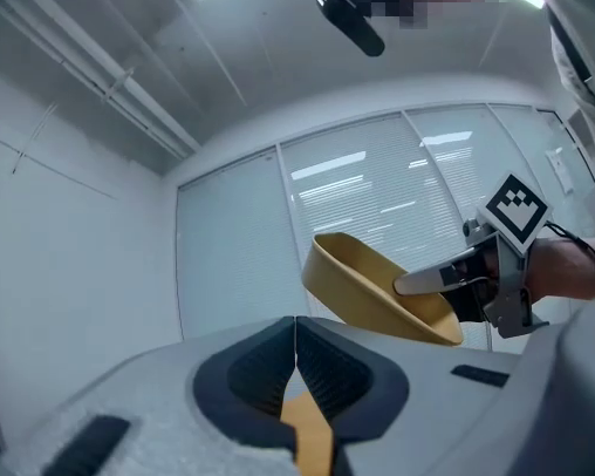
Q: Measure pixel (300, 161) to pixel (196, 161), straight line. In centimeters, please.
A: Measured point to point, pixel (300, 161) and pixel (196, 161) are 108.2 cm apart.
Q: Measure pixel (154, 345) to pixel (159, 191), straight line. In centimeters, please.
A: Measured point to point, pixel (154, 345) and pixel (159, 191) are 144.9 cm apart.
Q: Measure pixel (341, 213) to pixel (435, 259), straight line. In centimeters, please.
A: Measured point to point, pixel (341, 213) and pixel (435, 259) are 66.4 cm apart.
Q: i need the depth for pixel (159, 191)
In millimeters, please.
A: The camera is separated from pixel (159, 191) by 1520 mm.
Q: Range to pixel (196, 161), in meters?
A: The estimated depth of pixel (196, 161) from the camera is 1.529 m.
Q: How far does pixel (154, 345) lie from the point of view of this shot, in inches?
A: The distance from the camera to pixel (154, 345) is 40.5 in.
